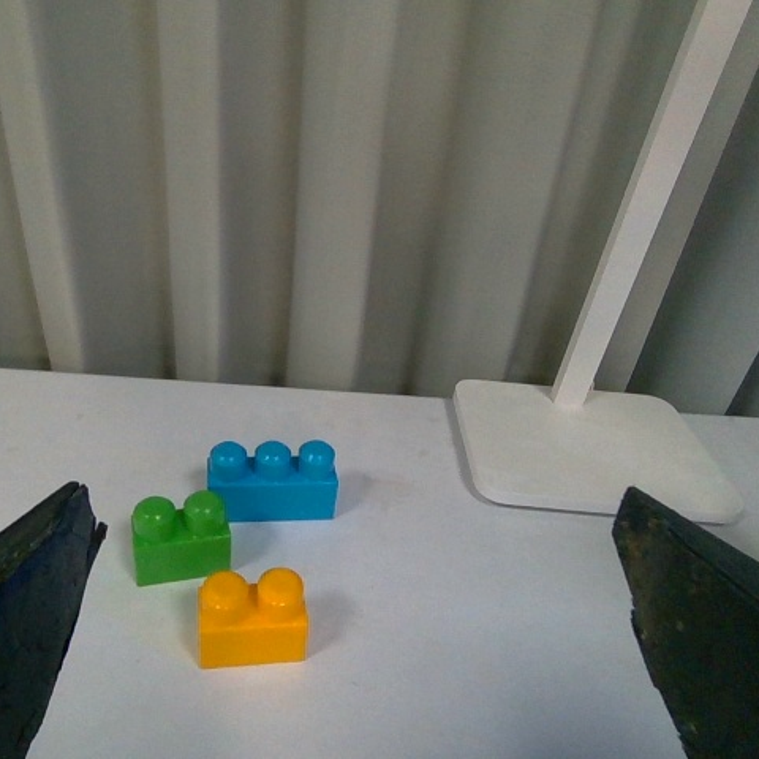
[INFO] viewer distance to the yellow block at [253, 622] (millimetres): 367
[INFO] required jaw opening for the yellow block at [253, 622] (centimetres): 6.3
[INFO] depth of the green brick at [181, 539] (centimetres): 41.5
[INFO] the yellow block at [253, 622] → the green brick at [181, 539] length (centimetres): 7.9
